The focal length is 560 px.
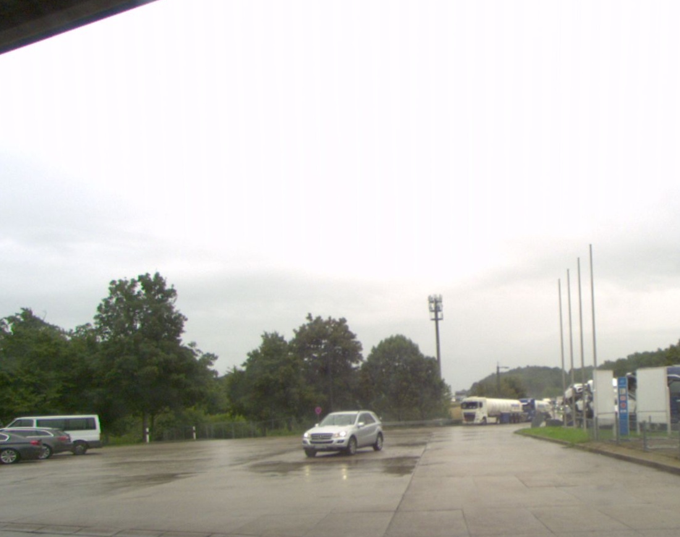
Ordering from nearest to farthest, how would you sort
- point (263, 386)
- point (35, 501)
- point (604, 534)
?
point (604, 534) < point (35, 501) < point (263, 386)

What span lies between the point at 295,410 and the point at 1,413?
22.6 m

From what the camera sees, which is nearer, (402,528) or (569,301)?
(402,528)

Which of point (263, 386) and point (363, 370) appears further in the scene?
point (363, 370)

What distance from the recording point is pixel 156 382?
4578cm

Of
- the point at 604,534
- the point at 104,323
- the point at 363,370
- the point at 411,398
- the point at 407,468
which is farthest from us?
the point at 411,398

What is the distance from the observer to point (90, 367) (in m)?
44.4

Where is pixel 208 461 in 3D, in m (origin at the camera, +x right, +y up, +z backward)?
(-5.03, -7.36, -22.04)

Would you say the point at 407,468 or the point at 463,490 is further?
the point at 407,468

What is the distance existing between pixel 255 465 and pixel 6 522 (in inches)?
399

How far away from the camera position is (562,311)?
34866 millimetres

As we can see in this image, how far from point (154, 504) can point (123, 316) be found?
37244 millimetres

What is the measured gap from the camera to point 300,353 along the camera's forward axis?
2316 inches

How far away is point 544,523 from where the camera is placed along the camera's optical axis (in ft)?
23.3

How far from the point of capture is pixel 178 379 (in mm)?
44870

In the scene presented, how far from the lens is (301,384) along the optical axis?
5558 centimetres

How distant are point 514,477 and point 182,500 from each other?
733cm

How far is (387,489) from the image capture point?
11475 millimetres

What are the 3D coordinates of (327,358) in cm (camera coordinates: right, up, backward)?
(-121, -911, -5920)

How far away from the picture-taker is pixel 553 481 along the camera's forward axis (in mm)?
11078

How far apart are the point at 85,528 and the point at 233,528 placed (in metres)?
2.43

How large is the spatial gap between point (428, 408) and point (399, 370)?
26.1 feet

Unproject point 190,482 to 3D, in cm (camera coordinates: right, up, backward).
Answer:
(-387, -552, -1485)
